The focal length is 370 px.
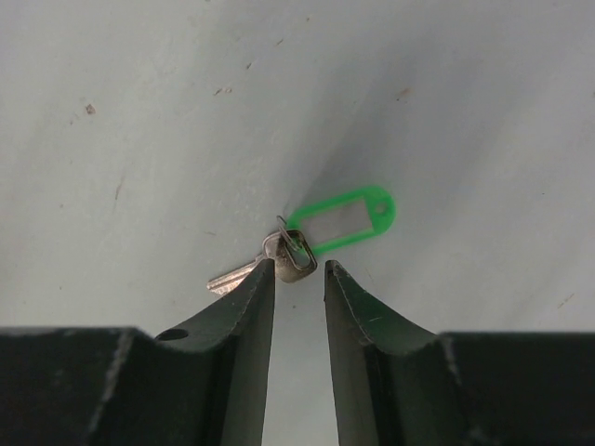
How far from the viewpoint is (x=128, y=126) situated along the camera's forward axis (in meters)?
0.159

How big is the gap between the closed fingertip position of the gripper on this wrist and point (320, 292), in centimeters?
2.9

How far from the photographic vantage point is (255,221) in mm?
166

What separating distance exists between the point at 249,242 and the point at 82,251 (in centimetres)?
8.2

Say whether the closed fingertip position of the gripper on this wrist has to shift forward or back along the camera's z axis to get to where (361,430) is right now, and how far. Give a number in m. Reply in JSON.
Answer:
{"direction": "back", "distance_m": 0.078}

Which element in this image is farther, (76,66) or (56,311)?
(56,311)

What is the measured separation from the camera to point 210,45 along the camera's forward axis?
150 mm

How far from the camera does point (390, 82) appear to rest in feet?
0.492

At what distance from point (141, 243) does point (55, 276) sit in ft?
0.160

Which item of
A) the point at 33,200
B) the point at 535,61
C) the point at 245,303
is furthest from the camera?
the point at 33,200

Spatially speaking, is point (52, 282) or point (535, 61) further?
point (52, 282)

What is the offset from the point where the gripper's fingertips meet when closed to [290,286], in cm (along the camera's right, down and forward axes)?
(-0.4, 1.2, 2.3)

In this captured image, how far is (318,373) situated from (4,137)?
18.4 centimetres

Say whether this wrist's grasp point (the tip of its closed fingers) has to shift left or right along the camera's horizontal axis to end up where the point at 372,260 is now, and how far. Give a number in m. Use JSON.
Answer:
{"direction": "right", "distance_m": 0.034}

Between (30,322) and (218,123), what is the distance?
0.141m

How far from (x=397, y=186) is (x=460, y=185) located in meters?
0.027

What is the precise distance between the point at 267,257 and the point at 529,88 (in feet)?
0.433

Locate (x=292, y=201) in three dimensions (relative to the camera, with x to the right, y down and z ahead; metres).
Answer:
(-0.004, -0.011, 0.163)

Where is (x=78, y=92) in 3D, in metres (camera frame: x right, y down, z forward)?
(-0.097, -0.058, 0.157)

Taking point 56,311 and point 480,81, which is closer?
point 480,81

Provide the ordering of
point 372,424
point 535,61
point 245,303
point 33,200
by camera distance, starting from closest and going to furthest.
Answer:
point 372,424
point 245,303
point 535,61
point 33,200

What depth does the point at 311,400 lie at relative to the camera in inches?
7.33

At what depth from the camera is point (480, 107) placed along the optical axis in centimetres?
15.0

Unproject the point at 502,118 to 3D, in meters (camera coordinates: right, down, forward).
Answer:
(0.084, -0.045, 0.151)

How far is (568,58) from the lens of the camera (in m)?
0.145

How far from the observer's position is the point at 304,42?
14.8 centimetres

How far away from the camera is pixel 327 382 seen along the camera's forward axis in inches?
7.21
